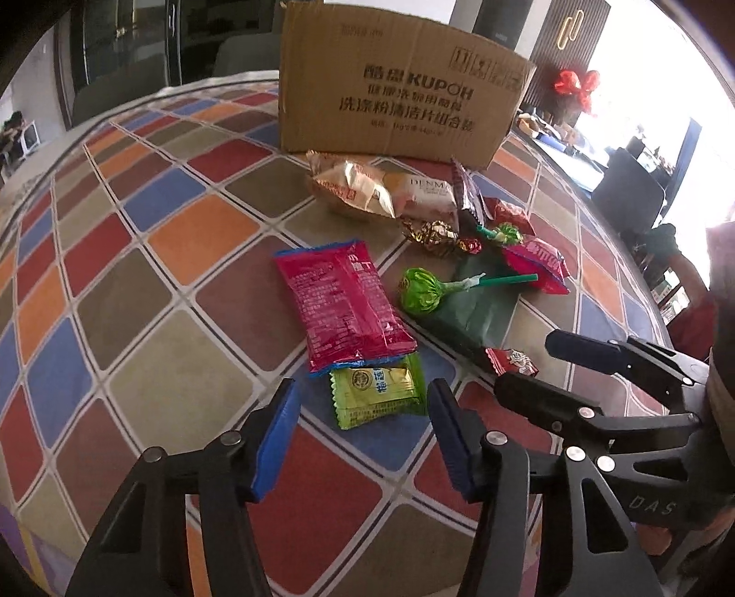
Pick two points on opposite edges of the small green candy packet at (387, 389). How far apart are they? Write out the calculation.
True size ~ 4.3 cm
Edge pixels: (332, 401), (424, 381)
Apparent size = sqrt((424 - 332)**2 + (401 - 381)**2) = 94 px
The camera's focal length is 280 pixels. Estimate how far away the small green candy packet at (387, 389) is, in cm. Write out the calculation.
Distance from the camera = focal length * true size / apparent size = 280 * 4.3 / 94 = 12.8 cm
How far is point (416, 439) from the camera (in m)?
0.123
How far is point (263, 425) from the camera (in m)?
0.080
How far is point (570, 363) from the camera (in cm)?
16.1
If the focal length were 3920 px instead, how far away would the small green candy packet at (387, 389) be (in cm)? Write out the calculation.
Distance from the camera = focal length * true size / apparent size = 3920 * 4.3 / 94 = 179.3 cm
